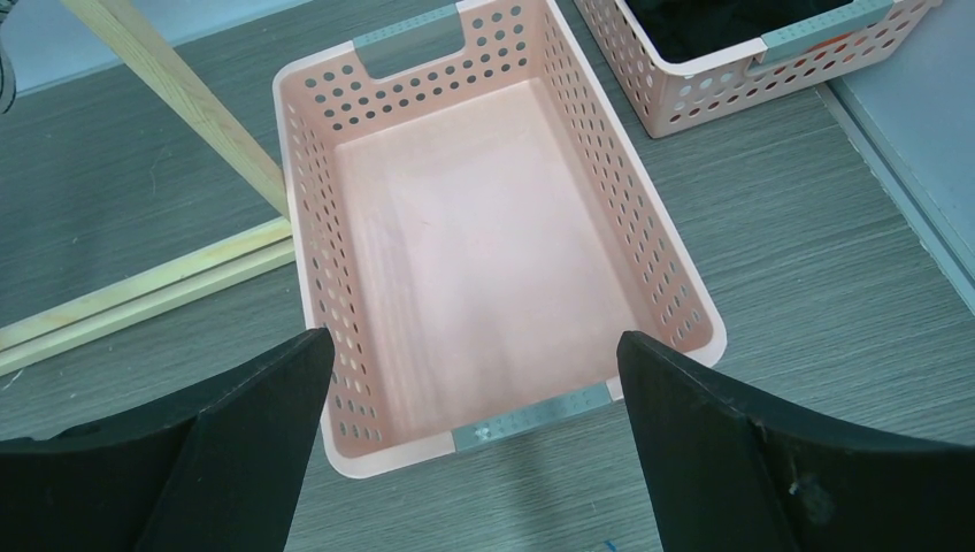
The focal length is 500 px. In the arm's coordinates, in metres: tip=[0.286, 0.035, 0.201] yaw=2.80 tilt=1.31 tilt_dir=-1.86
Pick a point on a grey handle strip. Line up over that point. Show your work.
Grey handle strip: at (532, 418)
Going straight down, the gripper lands at: (515, 408)
Error right in the picture ≈ 0.008 m
Error up in the picture ≈ -0.006 m
Picture right, in the arm's axes = (cos(yaw), sin(yaw)) = (cos(2.80), sin(2.80)) = (-0.942, 0.335)
Picture up, in the arm's axes = (-sin(yaw), cos(yaw)) = (-0.335, -0.942)
Move = error right · picture right + error up · picture up = 0.008 · (-0.942, 0.335) + (-0.006) · (-0.335, -0.942) = (-0.006, 0.008) m
New position = tip + move = (0.286, 0.035) + (-0.006, 0.008) = (0.280, 0.043) m
Distance to move = √((-0.006)² + 0.008²) = 0.010 m
Lined up to begin with (within 0.02 m)? 0.010 < 0.02, so yes
